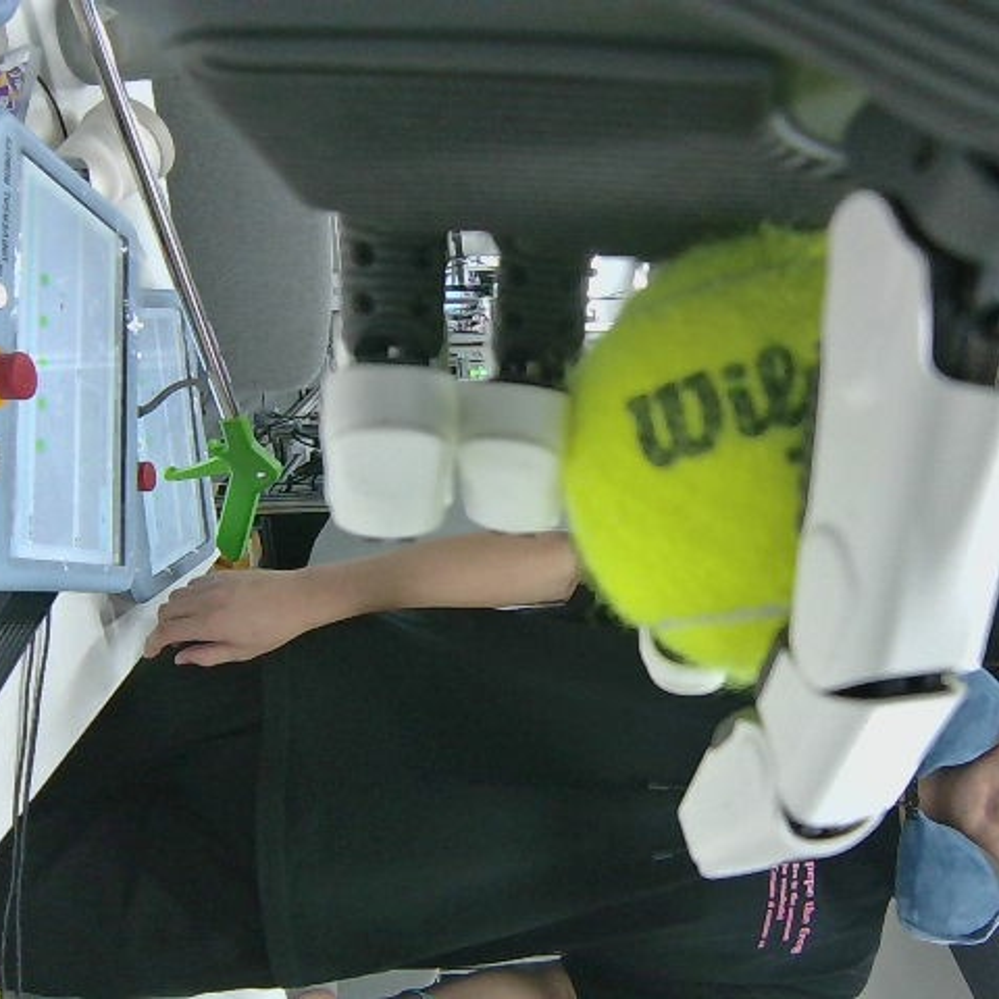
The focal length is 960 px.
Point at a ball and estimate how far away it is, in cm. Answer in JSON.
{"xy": [689, 400], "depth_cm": 10.7}
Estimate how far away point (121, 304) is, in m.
0.771
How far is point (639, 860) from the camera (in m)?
0.950
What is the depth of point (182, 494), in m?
1.046
